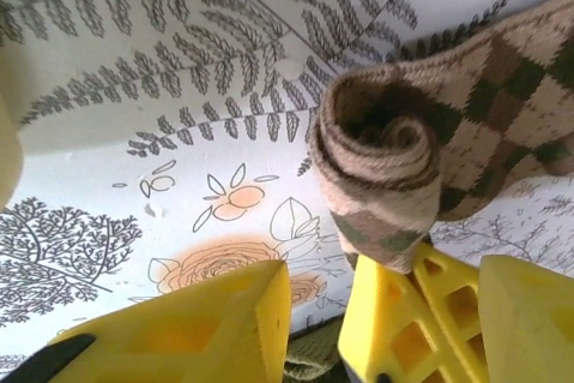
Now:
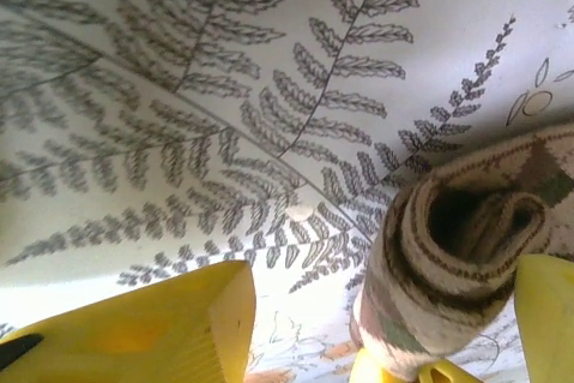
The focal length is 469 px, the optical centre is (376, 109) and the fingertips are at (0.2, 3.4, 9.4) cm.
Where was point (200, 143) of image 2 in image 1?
out of view
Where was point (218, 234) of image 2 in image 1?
[214, 94]
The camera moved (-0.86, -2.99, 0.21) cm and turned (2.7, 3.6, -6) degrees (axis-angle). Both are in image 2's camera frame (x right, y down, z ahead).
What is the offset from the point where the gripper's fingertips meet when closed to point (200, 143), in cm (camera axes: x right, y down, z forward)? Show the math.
Match in image 1: out of view, so can't triangulate
Depth: about 8.0 cm
Right of the camera = (x - centre x) * depth / focal length = (200 - 376) * 8.0 / 469 = -3.0 cm
Down from the camera = (y - centre y) * depth / focal length = (143 - 109) * 8.0 / 469 = 0.6 cm
From the fingertips = (right, down, depth) - fingertips = (-3.0, 0.6, 8.0) - (0.2, 3.4, 9.4) = (-3.2, -2.8, -1.4) cm
Between the fingers? no
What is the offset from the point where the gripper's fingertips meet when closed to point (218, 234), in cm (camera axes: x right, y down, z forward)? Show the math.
Match in image 1: (214, 94)
Lens distortion: small
With the camera's turn undone = (214, 94) rotated by (-2.7, -3.6, 6) degrees = (182, 97)
Disparity in y = 97 - 234 = -137 px
Pixels from centre = 97 - 109 = -12 px
Depth = (focal length * move down - pixels from centre * move ahead) / disparity = (469 * (-2.99) - (-12) * 0.21) / (-137) = (-1402.31 - (-2.52)) / (-137) = -1399.79 / (-137) = 10.2 cm
Right of the camera = (x - centre x) * depth / focal length = (218 - 376) * 10.2 / 469 = -3.4 cm
Down from the camera = (y - centre y) * depth / focal length = (234 - 109) * 10.2 / 469 = 2.7 cm
From the fingertips = (right, down, depth) - fingertips = (-3.4, 2.7, 10.2) - (0.2, 3.4, 9.4) = (-3.6, -0.7, 0.8) cm
Between the fingers? maybe
